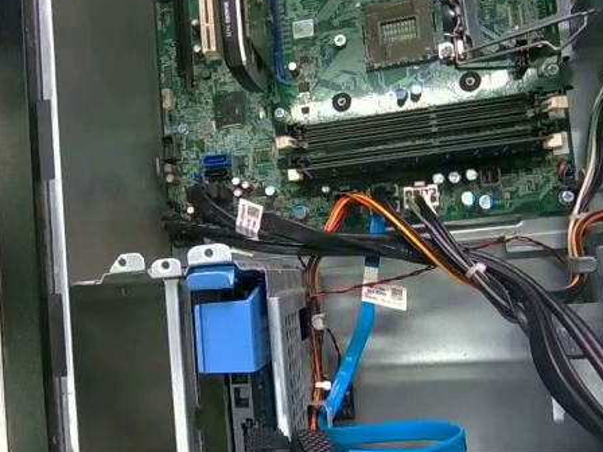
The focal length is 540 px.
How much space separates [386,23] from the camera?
0.336 metres

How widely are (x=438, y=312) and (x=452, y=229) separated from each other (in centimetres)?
5.3

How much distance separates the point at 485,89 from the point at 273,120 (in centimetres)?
12.6

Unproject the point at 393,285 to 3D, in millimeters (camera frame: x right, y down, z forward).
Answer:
(48, 31, 283)

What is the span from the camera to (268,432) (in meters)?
0.159

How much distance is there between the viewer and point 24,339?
0.191 metres

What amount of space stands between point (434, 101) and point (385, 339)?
0.148 metres

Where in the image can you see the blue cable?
(389,439)

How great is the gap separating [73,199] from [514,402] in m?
0.272

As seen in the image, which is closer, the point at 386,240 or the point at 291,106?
the point at 386,240

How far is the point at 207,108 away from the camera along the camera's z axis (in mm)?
353

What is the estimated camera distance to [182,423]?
197mm

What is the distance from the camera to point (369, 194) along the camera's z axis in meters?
0.323

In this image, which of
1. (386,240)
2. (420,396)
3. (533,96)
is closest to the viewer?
(386,240)

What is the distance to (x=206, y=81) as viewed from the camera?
0.355 m

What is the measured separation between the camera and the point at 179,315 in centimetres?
20.2

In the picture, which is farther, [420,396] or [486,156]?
[420,396]

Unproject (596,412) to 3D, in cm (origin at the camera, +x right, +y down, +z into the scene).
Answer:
(10.8, 6.8, 20.1)
